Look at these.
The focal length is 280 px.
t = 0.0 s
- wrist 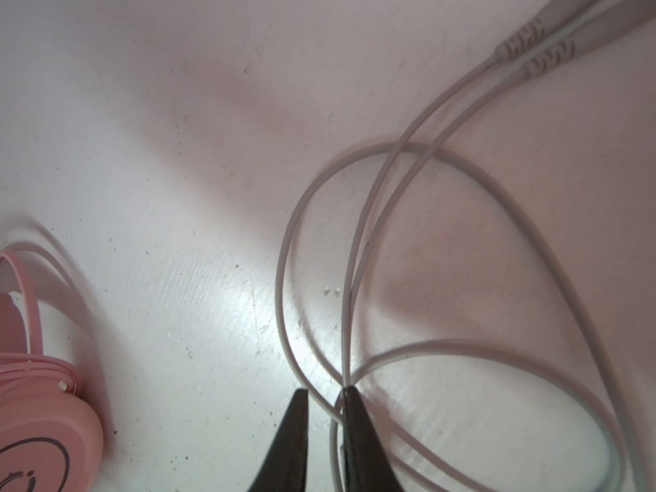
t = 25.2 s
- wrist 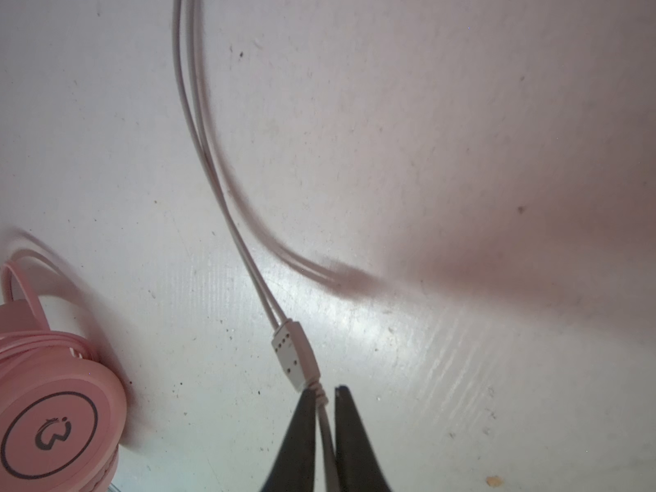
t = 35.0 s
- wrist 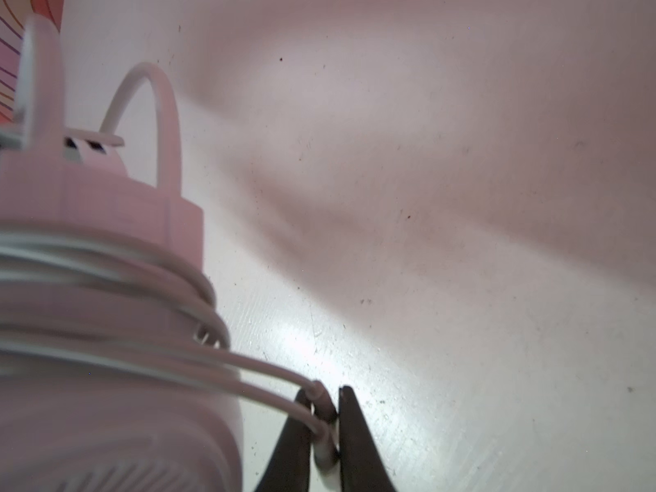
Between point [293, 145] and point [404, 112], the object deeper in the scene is point [293, 145].
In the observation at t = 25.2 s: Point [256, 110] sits 4.9 inches from the camera.
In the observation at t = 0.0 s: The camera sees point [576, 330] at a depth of 3.9 inches.
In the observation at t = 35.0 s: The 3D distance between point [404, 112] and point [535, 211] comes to 3.6 inches.
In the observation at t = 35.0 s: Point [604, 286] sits 5.1 inches from the camera.
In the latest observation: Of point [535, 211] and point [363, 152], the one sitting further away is point [363, 152].
